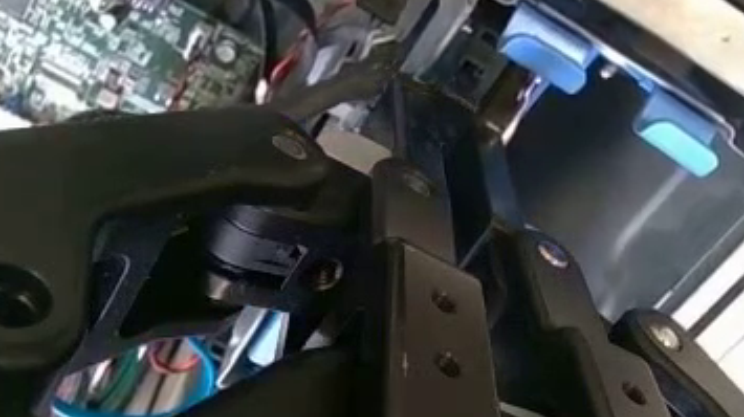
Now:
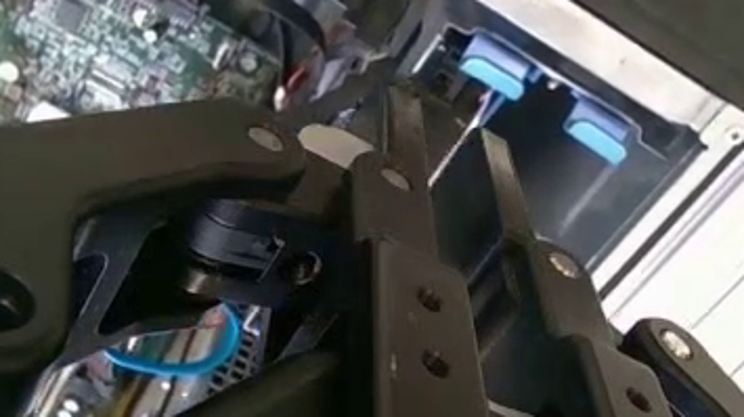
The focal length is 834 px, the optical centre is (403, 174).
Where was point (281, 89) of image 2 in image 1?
[264, 81]
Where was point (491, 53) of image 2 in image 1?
[541, 30]
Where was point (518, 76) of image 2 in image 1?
[578, 61]
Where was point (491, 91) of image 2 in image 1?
[534, 83]
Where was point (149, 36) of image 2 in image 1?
[107, 21]
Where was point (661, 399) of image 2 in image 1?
on the gripper
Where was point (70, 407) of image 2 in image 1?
out of view
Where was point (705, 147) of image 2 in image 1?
out of view
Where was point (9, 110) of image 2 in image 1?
out of view
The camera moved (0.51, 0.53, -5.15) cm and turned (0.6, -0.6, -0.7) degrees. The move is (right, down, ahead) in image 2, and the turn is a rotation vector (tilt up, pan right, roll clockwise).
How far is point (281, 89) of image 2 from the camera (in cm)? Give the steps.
Same point in image 1: (264, 81)
Lens distortion: small
With the camera's turn undone = (264, 81) rotated by (-0.6, 0.6, 0.7) degrees = (274, 88)
Disparity in x = 274 - 281 = -7 px, too small to triangulate
Estimated depth ~ 34.7 cm
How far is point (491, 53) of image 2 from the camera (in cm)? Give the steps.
Same point in image 1: (541, 30)
Lens distortion: small
With the camera's turn undone = (541, 30) rotated by (-0.6, 0.6, 0.7) degrees = (551, 40)
Disparity in x = 551 - 491 = 60 px
Pixels from centre = 551 - 403 = 148 px
Depth = (focal length * move right - pixels from centre * move ahead) / disparity = (834 * 0.51 - 148 * (-5.15)) / 60 = (425.34 - (-762.2)) / 60 = 1187.54 / 60 = 19.8 cm
